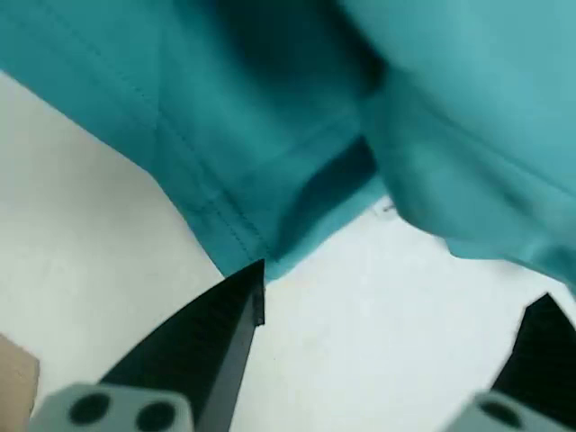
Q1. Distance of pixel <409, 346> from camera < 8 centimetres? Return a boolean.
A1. False

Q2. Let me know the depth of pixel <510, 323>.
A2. From the viewpoint of this photo, pixel <510, 323> is 18 centimetres away.

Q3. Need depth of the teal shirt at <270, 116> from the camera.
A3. The photo places the teal shirt at <270, 116> at a depth of 14 centimetres.

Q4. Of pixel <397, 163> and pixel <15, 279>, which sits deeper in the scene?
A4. In this photo, of pixel <397, 163> and pixel <15, 279>, the more distant one is pixel <15, 279>.

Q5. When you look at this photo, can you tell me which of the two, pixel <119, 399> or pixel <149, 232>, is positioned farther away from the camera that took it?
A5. Out of pixel <119, 399> and pixel <149, 232>, the one further from the camera is pixel <149, 232>.

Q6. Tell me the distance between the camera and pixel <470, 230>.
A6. Measured from the camera, pixel <470, 230> is 15 centimetres away.

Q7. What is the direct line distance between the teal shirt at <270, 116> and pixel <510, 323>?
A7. The estimated distance from pixel <510, 323> to the teal shirt at <270, 116> is 13 centimetres.

